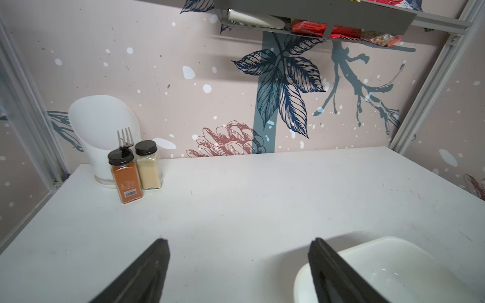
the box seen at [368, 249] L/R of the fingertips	right
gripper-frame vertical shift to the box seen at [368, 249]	17.8 cm down
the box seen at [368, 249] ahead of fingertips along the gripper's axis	11.7 cm
